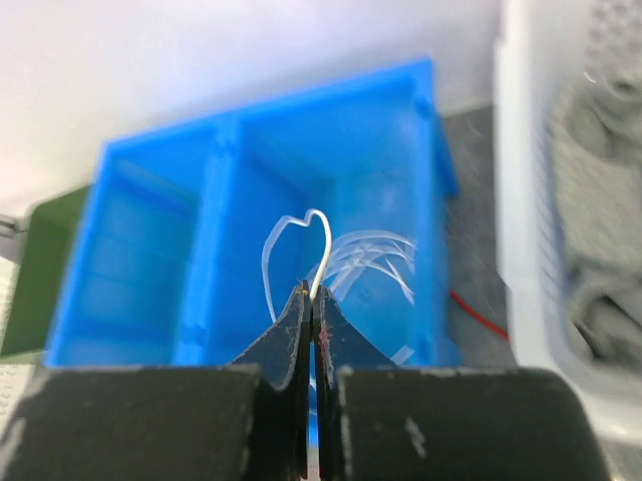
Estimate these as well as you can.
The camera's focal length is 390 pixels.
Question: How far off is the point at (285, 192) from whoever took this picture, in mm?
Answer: 343 mm

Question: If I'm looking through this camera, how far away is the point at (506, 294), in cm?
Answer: 28.1 cm

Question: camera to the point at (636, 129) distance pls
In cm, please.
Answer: 22.1 cm

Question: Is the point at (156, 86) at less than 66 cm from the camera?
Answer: yes

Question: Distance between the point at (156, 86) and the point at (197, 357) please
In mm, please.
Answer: 253 mm

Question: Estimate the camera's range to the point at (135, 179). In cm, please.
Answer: 38.3 cm

